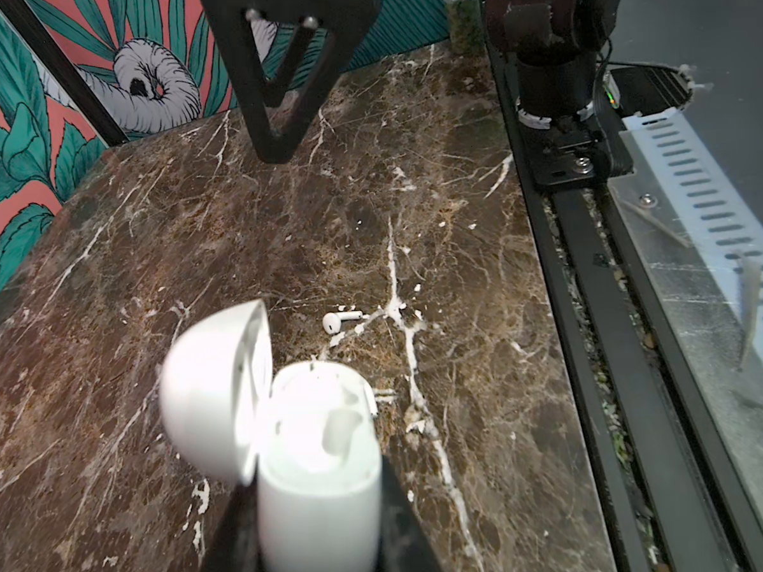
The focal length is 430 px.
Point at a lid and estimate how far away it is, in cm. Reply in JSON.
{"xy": [216, 377], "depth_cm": 7.2}
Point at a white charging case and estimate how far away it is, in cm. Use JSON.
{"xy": [313, 459], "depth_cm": 6.8}
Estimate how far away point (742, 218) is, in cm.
28.8
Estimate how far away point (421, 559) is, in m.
0.066
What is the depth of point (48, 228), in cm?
71.2
